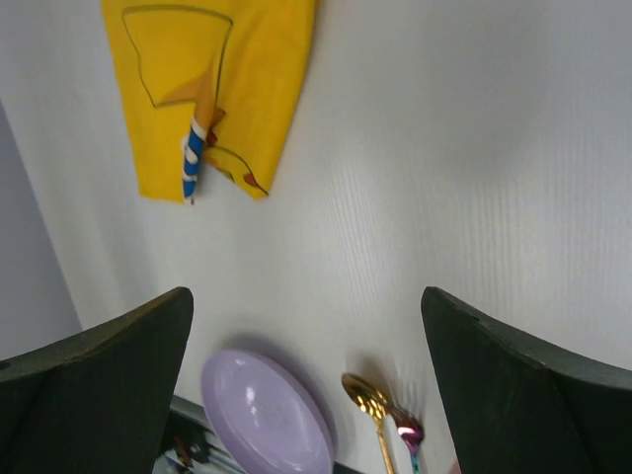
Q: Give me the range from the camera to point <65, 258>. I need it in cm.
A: 68.6 centimetres.
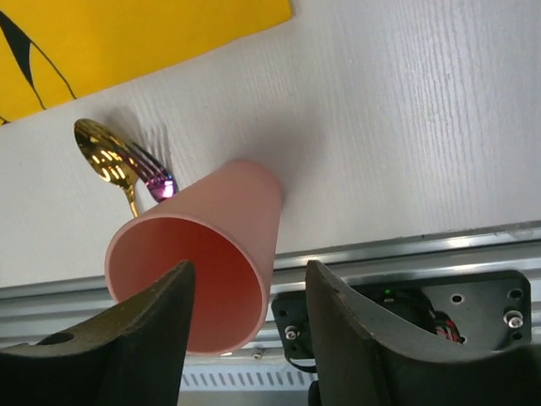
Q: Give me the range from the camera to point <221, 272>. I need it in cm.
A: 23.7 centimetres.
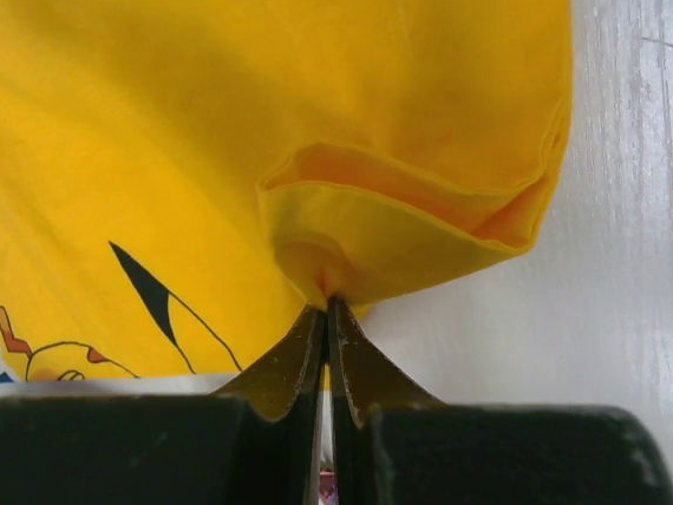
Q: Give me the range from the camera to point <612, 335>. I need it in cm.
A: 15.7 centimetres.
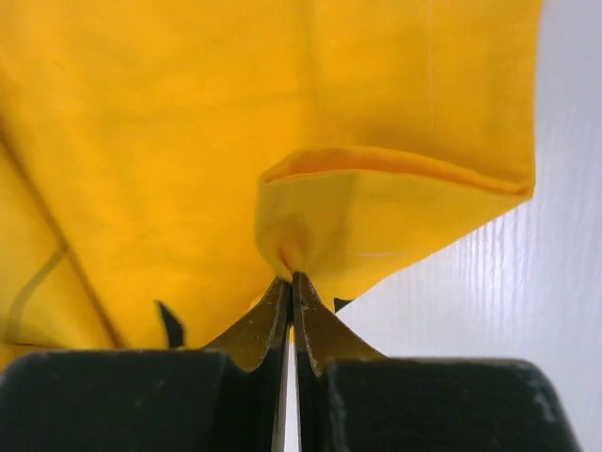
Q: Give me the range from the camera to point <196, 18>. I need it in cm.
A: 16.7 centimetres.
